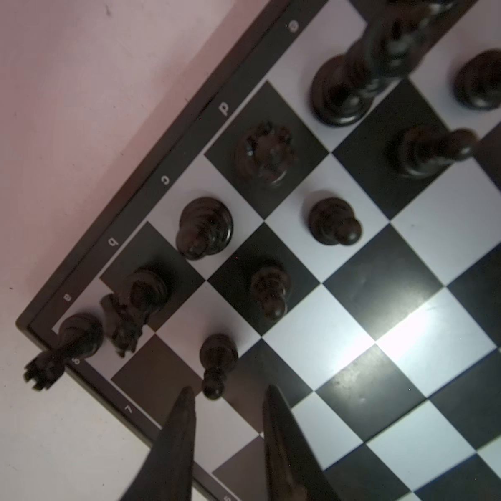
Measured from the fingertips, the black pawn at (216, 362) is 1.5 centimeters away.
